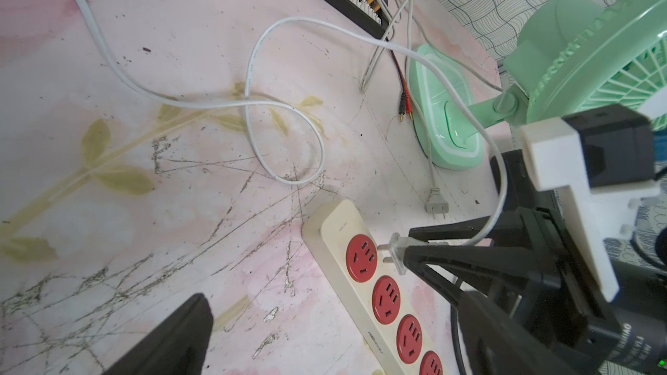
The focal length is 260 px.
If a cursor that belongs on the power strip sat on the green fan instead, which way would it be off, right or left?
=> right
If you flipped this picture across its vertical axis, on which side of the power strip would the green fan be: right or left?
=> left
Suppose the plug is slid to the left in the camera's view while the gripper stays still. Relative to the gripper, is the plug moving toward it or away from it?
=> toward it
